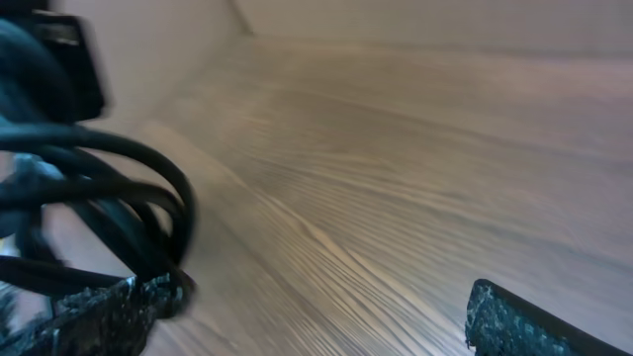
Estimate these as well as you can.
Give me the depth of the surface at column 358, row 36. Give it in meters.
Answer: About 0.662 meters.
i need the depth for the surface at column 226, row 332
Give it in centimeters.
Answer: About 36.6 centimeters from the camera.
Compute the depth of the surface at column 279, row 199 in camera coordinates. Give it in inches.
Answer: 18.5 inches or so.
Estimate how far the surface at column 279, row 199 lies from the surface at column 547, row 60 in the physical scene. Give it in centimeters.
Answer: Roughly 41.4 centimeters.
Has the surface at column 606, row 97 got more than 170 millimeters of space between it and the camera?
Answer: yep
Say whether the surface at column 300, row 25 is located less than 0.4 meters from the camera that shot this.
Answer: nope
